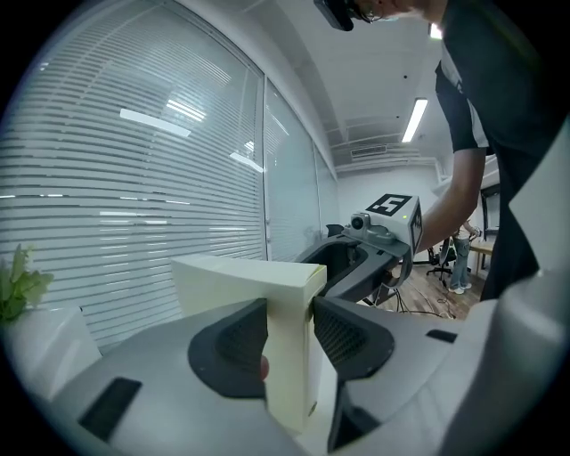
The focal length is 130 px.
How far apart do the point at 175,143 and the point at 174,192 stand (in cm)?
17.0

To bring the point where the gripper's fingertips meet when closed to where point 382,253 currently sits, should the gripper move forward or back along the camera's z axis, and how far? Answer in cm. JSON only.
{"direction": "forward", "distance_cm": 2.1}

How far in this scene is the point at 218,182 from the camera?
478mm

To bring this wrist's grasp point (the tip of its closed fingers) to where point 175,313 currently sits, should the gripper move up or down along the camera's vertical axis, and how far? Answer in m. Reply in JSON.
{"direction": "down", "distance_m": 0.203}

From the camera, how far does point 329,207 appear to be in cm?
217.5

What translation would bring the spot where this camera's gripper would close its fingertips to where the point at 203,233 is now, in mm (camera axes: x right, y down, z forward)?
(-299, -39, 311)

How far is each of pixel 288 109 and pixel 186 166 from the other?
4.076 feet

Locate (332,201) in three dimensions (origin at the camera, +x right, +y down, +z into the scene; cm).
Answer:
(90.3, -56.1, 258.5)

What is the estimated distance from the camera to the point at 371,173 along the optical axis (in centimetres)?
311.6

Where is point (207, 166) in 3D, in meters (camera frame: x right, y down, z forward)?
(-0.299, -0.239, 0.434)

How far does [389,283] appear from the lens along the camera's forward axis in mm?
123

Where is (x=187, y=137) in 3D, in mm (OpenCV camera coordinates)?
(-352, -325, 352)

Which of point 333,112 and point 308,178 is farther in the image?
point 333,112

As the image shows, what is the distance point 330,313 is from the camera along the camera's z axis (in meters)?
0.074

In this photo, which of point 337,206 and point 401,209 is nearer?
point 401,209

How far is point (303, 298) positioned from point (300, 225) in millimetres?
1019

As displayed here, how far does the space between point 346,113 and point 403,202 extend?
3.029m

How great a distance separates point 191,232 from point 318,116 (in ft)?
9.518

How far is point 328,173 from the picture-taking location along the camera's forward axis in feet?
8.029

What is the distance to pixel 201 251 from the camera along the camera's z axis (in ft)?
1.344

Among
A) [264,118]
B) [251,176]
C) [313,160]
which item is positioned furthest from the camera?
[313,160]

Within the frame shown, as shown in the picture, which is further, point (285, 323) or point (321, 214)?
point (321, 214)

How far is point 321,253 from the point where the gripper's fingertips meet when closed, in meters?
0.088

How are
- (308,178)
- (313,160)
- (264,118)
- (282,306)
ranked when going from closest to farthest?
1. (282,306)
2. (264,118)
3. (308,178)
4. (313,160)

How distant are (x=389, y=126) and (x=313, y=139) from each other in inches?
85.14

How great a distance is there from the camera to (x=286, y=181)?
3.050 ft

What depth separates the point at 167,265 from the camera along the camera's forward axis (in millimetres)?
306
